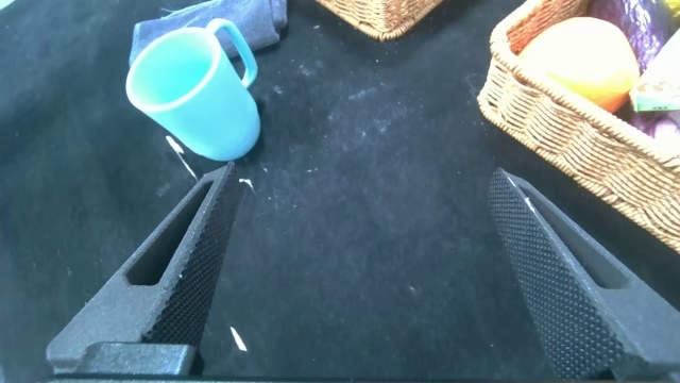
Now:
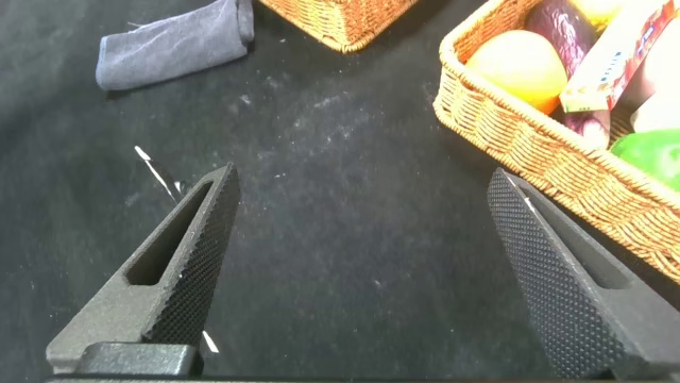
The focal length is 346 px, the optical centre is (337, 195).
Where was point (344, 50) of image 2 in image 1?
[382, 38]
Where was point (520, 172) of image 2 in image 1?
[573, 176]
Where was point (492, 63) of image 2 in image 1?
[551, 55]
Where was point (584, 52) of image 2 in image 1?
[661, 42]
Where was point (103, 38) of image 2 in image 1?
[136, 25]
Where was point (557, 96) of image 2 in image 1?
[626, 93]
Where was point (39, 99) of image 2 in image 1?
[76, 86]
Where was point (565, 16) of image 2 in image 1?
[639, 0]
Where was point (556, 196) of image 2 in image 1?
[615, 204]
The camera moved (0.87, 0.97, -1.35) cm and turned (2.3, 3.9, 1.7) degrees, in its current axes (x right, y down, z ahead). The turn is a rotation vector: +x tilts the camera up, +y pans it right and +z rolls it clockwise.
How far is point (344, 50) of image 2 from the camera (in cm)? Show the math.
Match in image 1: (382, 38)
Lens distortion: small
Corrected for the turn = (382, 38) rotated by (-2.3, -3.9, -1.7) degrees = (353, 54)
Shift in x = 353 - 344 = 9 px, too small to triangulate
Estimated depth ≈ 36.8 cm
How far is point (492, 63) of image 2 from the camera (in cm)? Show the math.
Match in image 1: (551, 55)
Lens distortion: small
Corrected for the turn = (551, 55) rotated by (-2.3, -3.9, -1.7) degrees = (513, 70)
Shift in x = 513 - 492 = 21 px
Pixels from centre = 513 - 337 = 176 px
Depth = (focal length × move right - pixels from centre × move ahead) / shift = (346 × 0.87 - 176 × (-1.35)) / 21 = (301.02 - (-237.6)) / 21 = 538.62 / 21 = 25.6 cm
